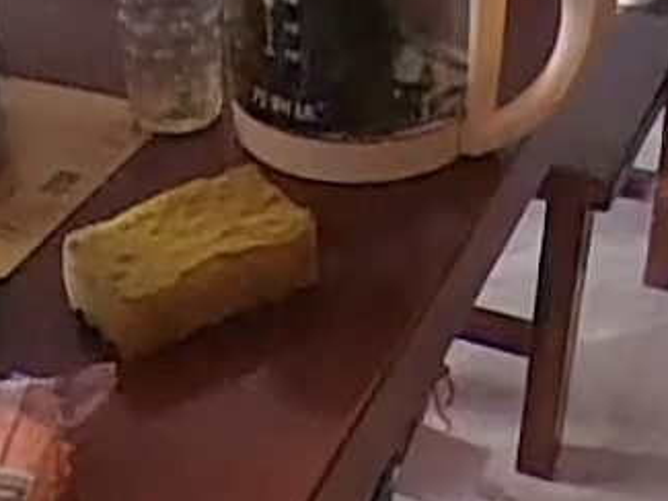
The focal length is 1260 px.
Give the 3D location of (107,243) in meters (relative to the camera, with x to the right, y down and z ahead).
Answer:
(-0.109, -0.003, 0.600)

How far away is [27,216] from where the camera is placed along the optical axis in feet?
2.428

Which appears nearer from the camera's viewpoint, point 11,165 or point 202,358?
point 202,358

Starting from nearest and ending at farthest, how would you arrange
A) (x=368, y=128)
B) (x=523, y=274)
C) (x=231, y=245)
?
1. (x=231, y=245)
2. (x=368, y=128)
3. (x=523, y=274)

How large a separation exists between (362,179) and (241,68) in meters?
0.096

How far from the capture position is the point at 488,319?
1492 mm

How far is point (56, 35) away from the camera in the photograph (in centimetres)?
104.4

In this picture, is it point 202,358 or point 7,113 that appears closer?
point 202,358

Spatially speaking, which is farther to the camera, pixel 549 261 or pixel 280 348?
pixel 549 261

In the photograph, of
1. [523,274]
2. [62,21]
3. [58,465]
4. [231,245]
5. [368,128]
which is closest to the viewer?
[58,465]

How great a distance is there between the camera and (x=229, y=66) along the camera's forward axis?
0.737m

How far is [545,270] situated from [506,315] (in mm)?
80

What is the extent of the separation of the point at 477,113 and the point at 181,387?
23.7cm

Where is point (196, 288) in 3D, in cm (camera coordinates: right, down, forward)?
(-6.4, 1.8, 58.8)

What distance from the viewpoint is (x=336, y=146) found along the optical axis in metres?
0.704

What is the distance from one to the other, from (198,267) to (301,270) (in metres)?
0.056

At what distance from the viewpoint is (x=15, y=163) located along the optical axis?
0.740 m

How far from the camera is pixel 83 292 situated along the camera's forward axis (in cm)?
59.6

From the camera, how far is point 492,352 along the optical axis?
61.08 inches

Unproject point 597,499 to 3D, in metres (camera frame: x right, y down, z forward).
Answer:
(0.304, 0.290, 1.498)

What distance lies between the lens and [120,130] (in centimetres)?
74.3

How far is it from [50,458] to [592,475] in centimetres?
125.1

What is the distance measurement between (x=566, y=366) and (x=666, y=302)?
292 millimetres
